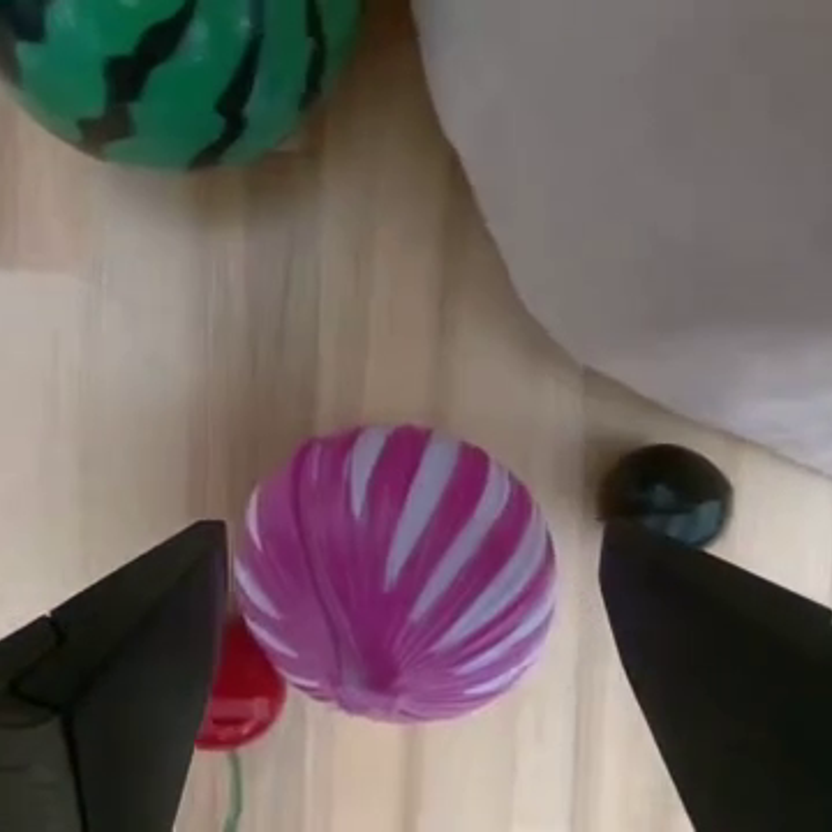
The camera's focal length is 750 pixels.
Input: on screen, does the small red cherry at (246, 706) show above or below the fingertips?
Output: Below
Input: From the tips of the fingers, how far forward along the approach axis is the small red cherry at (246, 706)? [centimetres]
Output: Approximately 1.7 centimetres
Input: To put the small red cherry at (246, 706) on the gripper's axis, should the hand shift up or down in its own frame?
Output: Down
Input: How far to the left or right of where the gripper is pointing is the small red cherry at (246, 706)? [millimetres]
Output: 32 millimetres to the left
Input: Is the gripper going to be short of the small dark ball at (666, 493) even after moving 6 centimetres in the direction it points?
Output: No
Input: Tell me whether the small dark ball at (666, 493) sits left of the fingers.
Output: No
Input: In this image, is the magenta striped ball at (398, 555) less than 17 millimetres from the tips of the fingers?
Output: Yes
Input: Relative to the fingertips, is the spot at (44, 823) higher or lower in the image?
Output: Lower
